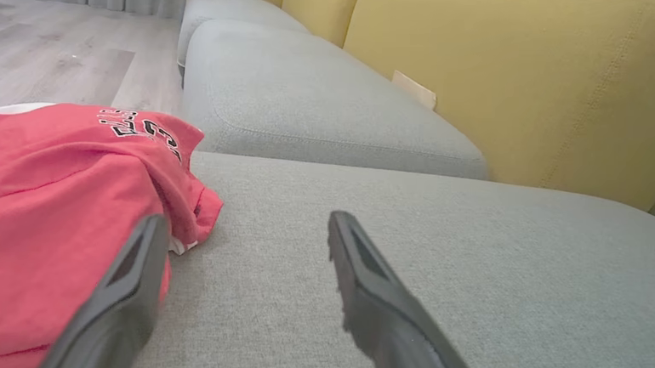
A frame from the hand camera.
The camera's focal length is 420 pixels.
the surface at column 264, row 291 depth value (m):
0.277
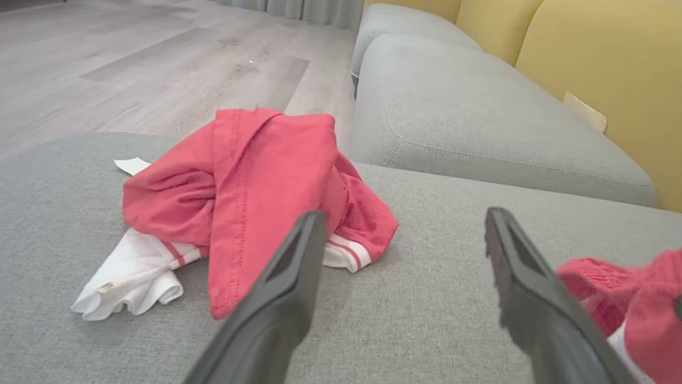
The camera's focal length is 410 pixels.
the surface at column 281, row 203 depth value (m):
0.252
